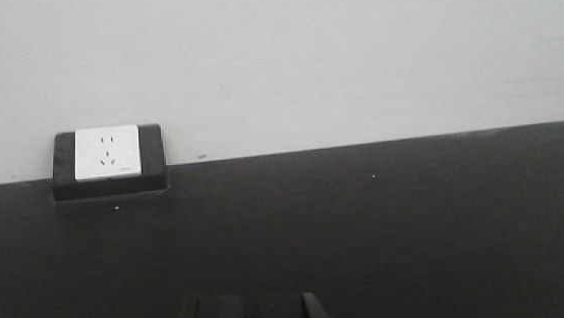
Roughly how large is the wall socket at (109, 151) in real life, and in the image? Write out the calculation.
True size: about 8.4 cm
Edges: (75, 155), (138, 149)
Apparent size = sqrt((138 - 75)^2 + (155 - 149)^2) = 63 px
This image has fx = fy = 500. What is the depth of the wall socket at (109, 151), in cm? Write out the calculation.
Distance = focal length * true size / apparent size = 500 * 8.4 / 63 = 66.7 cm
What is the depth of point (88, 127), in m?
0.723
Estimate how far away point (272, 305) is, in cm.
10.7
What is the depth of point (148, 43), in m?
0.688
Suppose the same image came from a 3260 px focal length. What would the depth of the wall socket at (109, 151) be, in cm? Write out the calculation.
Distance = focal length * true size / apparent size = 3260 * 8.4 / 63 = 434.7 cm
